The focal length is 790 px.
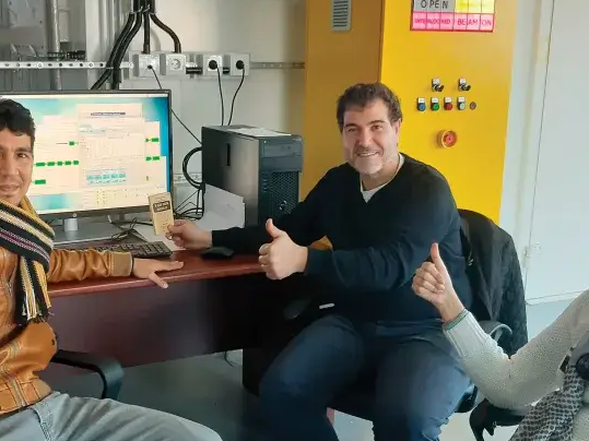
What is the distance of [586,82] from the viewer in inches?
157

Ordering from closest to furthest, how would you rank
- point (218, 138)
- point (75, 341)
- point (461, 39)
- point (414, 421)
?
point (414, 421)
point (75, 341)
point (218, 138)
point (461, 39)

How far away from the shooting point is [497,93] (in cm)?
338

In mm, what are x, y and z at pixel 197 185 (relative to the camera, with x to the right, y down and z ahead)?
(-369, -135, 2983)

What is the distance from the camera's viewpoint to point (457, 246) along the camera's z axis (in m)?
2.17

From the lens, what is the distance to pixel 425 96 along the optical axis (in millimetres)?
3191

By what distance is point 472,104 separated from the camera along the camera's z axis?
3320mm

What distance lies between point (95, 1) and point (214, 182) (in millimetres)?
882

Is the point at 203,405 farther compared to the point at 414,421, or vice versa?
the point at 203,405

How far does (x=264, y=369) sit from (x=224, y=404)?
0.71 ft

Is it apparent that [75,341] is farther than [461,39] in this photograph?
No

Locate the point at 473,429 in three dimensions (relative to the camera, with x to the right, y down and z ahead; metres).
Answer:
(0.39, 0.45, 1.72)

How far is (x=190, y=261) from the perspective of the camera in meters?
2.27

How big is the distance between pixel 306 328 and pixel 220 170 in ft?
2.49

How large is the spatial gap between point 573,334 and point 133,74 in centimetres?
204

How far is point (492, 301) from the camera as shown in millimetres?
2157

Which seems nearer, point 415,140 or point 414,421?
point 414,421

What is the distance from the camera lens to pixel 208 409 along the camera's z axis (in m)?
2.86

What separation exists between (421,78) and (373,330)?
4.52 ft

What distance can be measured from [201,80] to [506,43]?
4.18ft

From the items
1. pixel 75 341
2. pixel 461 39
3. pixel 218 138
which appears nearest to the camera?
pixel 75 341

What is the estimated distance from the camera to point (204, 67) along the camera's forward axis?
10.5ft

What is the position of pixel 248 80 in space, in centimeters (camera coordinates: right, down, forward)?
(-20, -60, 338)
